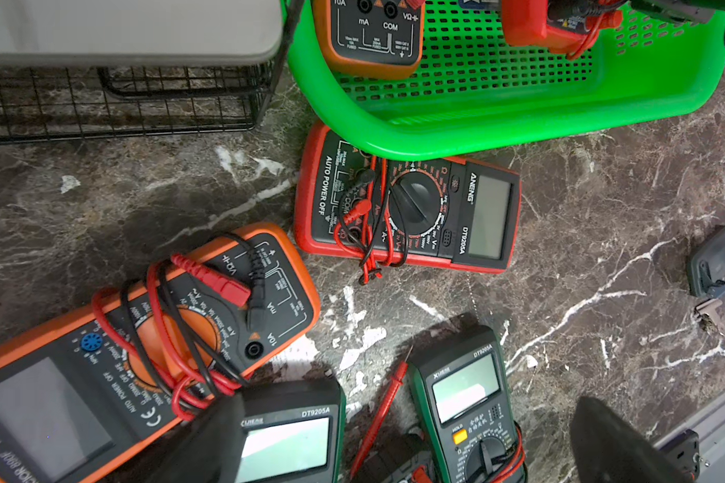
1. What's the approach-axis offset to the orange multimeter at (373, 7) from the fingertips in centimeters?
It's 20.4 cm.
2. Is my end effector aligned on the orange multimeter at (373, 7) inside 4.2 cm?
No.
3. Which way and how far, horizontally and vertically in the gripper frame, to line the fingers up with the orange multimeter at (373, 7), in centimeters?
It's 2.2 cm to the left and 10.2 cm up.
